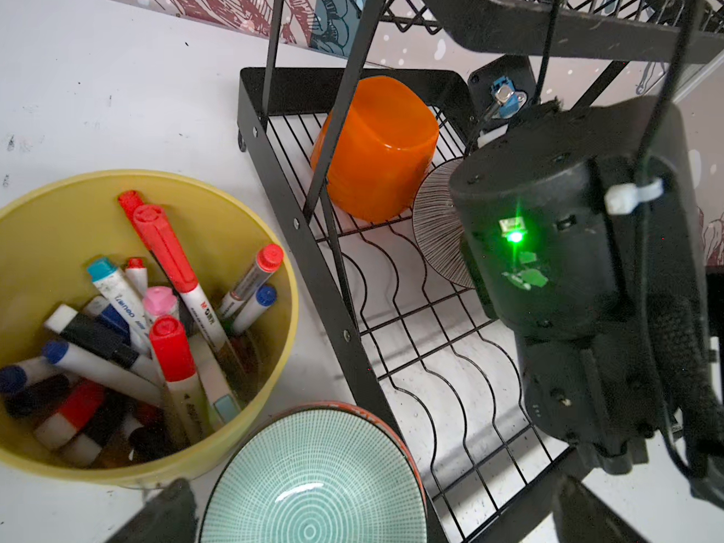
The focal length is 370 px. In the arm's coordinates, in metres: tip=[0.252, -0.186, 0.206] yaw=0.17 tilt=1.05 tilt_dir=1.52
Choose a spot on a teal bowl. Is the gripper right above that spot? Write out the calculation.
Teal bowl: at (309, 525)
Where the gripper would land: (276, 511)
Offset right in the picture ≈ 0.020 m
Offset up in the picture ≈ -0.007 m
Picture right, in the arm's axes = (cos(yaw), sin(yaw)) = (cos(0.17), sin(0.17)) = (0.986, 0.169)
Picture up, in the arm's axes = (-sin(yaw), cos(yaw)) = (-0.169, 0.986)
Move = offset right × picture right + offset up × picture up = 0.020 × (0.986, 0.169) + (-0.007) × (-0.169, 0.986) = (0.021, -0.004) m
Target = tip + move = (0.252, -0.186) + (0.021, -0.004) = (0.273, -0.190) m
Length of the move = √(0.021² + (-0.004)²) = 0.021 m
Lined up (within 0.02 m)? 0.021 ≥ 0.02, so no
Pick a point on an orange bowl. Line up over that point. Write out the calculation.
Orange bowl: at (375, 143)
Where the gripper would land: (276, 511)
Offset right in the picture ≈ 0.044 m
Offset up in the picture ≈ 0.248 m
Picture right, in the arm's axes = (cos(yaw), sin(yaw)) = (cos(0.17), sin(0.17)) = (0.986, 0.169)
Picture up, in the arm's axes = (-sin(yaw), cos(yaw)) = (-0.169, 0.986)
Move = offset right × picture right + offset up × picture up = 0.044 × (0.986, 0.169) + 0.248 × (-0.169, 0.986) = (0.001, 0.252) m
Target = tip + move = (0.252, -0.186) + (0.001, 0.252) = (0.253, 0.066) m
Length of the move = √(0.001² + 0.252²) = 0.252 m
Already lined up (within 0.02 m)? 0.252 ≥ 0.02, so no
